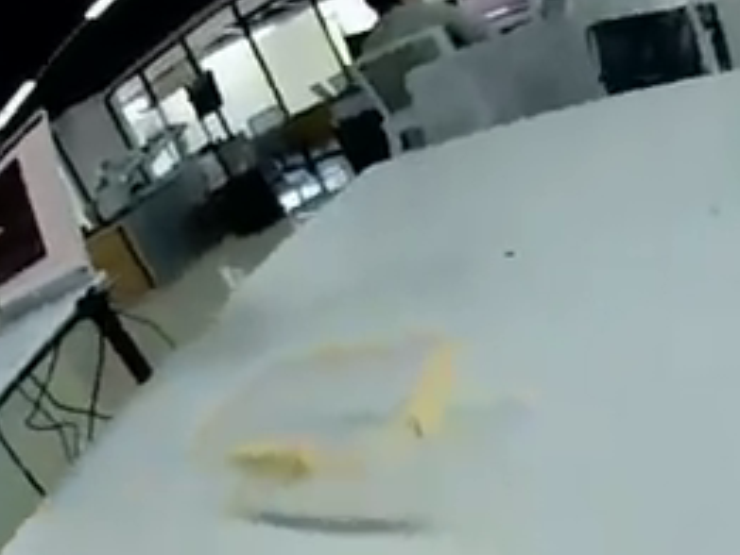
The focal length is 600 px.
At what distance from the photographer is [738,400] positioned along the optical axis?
292mm

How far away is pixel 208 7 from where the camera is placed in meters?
5.71

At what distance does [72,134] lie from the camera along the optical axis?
5910mm

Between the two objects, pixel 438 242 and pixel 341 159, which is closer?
pixel 438 242

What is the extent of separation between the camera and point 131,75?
598.4 cm

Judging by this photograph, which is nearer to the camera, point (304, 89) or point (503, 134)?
point (503, 134)

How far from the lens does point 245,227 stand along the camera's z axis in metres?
5.23

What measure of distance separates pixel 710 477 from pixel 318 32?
5919 millimetres

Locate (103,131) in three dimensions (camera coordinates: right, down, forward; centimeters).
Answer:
(-299.3, -168.3, 615.7)

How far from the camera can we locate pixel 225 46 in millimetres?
5668

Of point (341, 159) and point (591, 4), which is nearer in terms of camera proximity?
point (591, 4)

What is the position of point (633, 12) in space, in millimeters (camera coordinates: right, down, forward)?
(1060, -1145, 2176)

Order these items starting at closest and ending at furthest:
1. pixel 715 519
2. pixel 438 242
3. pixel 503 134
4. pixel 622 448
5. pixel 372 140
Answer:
pixel 715 519, pixel 622 448, pixel 438 242, pixel 503 134, pixel 372 140

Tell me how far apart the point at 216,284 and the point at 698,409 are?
4.13m

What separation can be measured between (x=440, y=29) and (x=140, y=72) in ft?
15.24

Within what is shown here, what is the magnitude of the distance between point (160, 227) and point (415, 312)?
4.85 meters

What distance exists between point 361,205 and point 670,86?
60.3 centimetres

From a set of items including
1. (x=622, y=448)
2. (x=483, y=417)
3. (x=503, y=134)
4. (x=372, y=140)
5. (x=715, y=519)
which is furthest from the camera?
(x=372, y=140)

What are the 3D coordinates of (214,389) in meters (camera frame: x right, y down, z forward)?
(-0.176, 0.122, 0.652)

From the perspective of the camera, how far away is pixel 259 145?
5.44 meters

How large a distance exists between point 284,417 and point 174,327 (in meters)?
3.52

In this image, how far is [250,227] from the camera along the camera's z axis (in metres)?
5.21

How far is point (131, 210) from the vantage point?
15.918 feet
